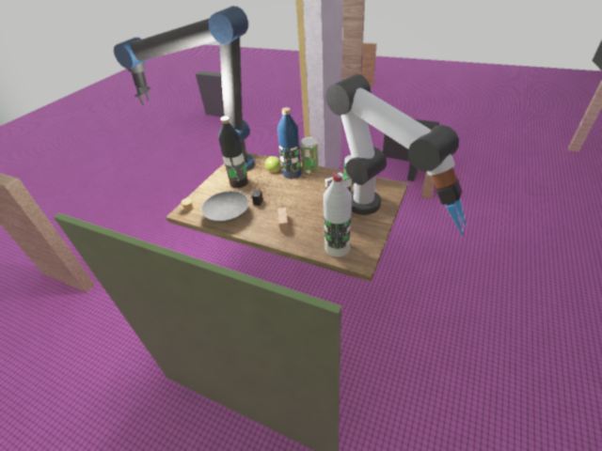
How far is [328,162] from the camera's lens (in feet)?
8.998

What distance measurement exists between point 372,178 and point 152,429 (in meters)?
1.450

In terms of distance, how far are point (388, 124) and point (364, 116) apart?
93 millimetres

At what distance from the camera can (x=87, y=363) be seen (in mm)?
1833

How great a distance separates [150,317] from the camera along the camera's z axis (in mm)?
1256

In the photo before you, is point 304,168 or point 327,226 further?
point 304,168

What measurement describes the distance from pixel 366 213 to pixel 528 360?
3.711ft

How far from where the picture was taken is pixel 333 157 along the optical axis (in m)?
2.822

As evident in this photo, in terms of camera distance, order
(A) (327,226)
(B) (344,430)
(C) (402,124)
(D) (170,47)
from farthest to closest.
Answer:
(B) (344,430), (D) (170,47), (A) (327,226), (C) (402,124)

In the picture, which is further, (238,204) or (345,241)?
(238,204)

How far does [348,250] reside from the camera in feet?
4.060

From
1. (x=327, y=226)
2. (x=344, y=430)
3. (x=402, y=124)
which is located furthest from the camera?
(x=344, y=430)

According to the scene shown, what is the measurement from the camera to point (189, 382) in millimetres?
1619

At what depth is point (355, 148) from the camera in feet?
4.097

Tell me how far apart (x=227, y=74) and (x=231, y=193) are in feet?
1.522

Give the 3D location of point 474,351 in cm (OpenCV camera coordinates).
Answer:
(85.6, 62.4, 174.2)

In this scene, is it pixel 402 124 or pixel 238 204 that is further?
pixel 238 204

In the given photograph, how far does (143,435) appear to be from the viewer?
1.557 meters

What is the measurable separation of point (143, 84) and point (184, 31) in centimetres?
41.5

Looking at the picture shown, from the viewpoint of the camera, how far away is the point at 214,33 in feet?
4.132

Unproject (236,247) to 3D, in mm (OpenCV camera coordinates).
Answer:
(-437, 150, 2395)

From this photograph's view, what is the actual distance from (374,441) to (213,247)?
4.920ft

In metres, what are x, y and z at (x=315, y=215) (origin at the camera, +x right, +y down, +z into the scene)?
(0.058, -0.039, 1.402)
